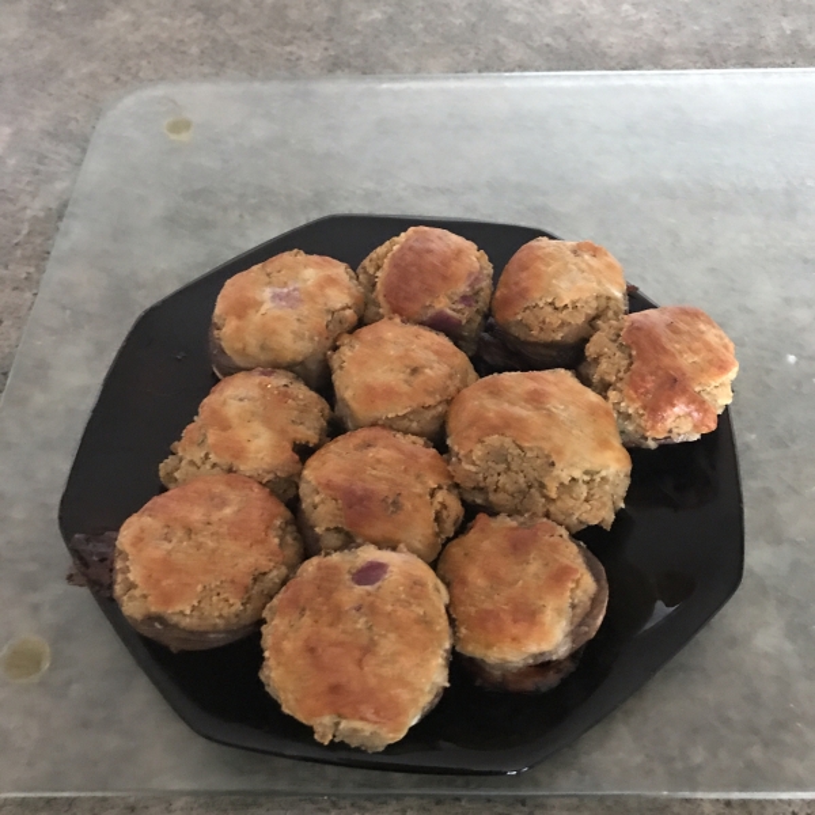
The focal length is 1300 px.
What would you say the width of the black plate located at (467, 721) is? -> 24.0cm
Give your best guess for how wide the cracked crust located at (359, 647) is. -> 7.0cm
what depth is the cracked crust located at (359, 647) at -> 44.0cm
